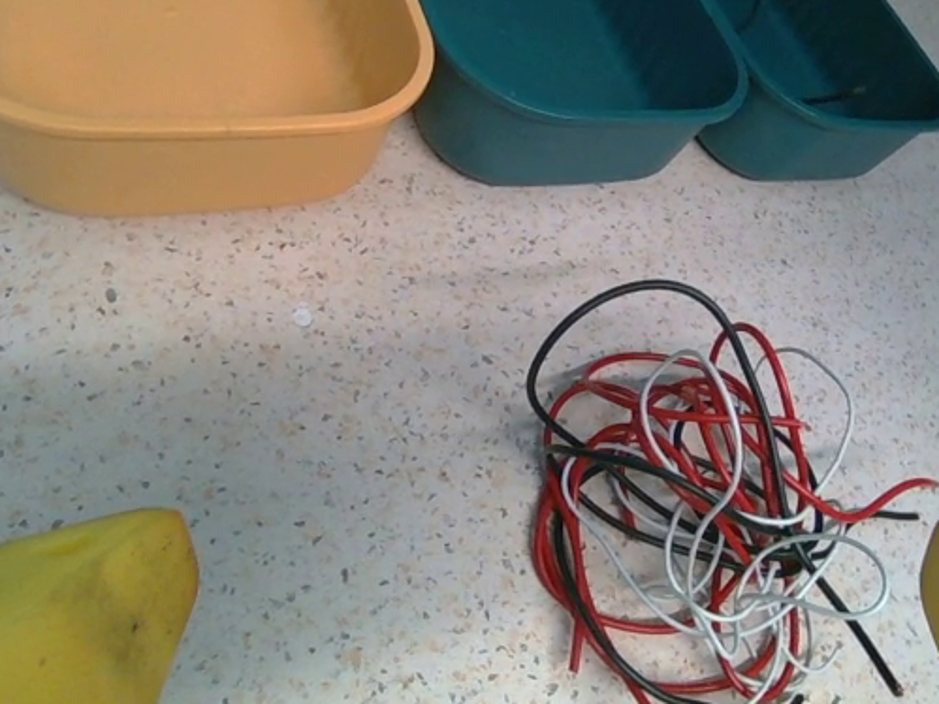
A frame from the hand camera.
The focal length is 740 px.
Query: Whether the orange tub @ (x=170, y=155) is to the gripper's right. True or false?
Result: false
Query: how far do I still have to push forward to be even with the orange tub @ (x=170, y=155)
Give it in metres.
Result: 0.155 metres
